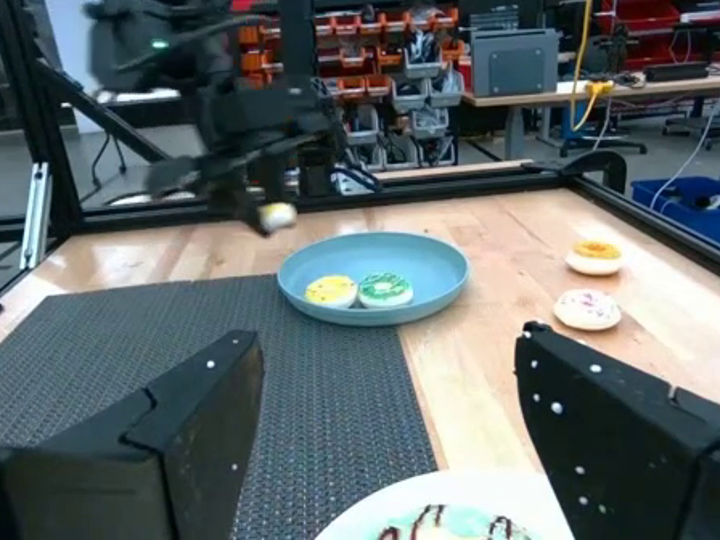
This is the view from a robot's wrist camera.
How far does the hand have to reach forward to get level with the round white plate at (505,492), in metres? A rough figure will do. The round white plate at (505,492) is 0.10 metres ahead.
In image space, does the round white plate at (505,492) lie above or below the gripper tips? The round white plate at (505,492) appears below the gripper tips in the image.
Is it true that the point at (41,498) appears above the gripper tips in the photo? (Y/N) N.
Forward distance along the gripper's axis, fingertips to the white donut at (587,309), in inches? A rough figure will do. 11 inches along the approach axis.
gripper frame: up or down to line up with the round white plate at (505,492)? For pointing at the round white plate at (505,492), the required vertical shift in the gripper frame is down.
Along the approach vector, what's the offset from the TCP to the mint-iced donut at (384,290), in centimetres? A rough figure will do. Something like 33 centimetres.
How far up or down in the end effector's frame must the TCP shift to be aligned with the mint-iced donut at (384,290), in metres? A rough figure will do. The gripper's vertical error to the mint-iced donut at (384,290), expressed in its own frame, is 0.14 metres down.
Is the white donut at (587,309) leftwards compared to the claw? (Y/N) N
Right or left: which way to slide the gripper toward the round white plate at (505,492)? Right for the round white plate at (505,492).
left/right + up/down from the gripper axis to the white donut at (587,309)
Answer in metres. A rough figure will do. The sideways and vertical offset from the gripper's axis to the white donut at (587,309) is 0.18 metres right and 0.13 metres down.
